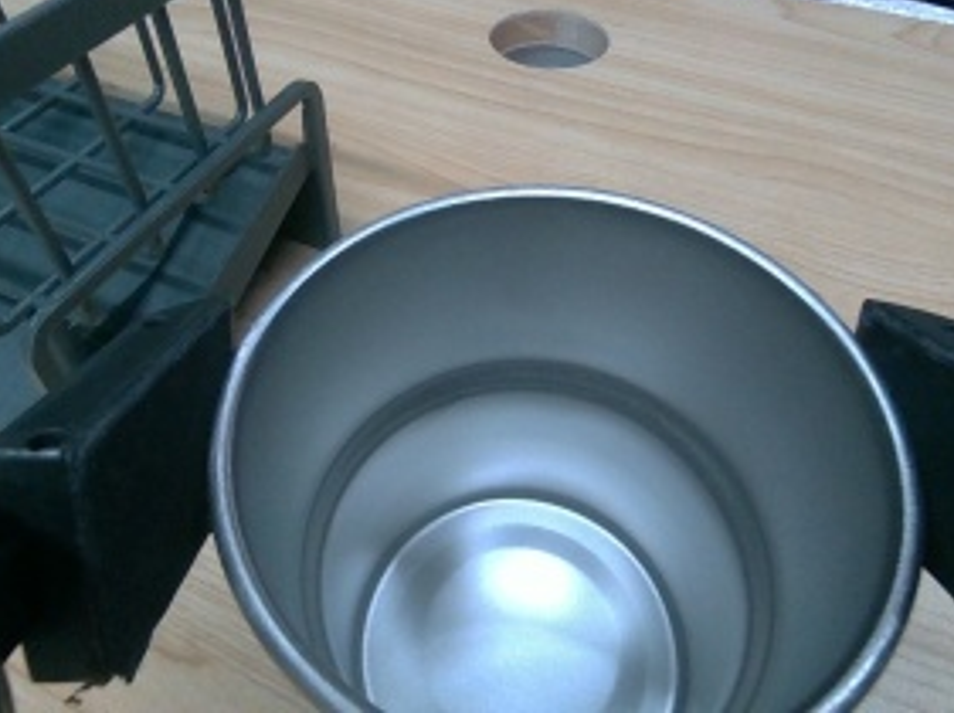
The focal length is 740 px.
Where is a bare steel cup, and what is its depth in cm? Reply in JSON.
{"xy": [544, 392], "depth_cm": 11.5}
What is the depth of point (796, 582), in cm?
8.8
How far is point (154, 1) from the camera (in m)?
0.127
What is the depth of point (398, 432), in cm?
11.1
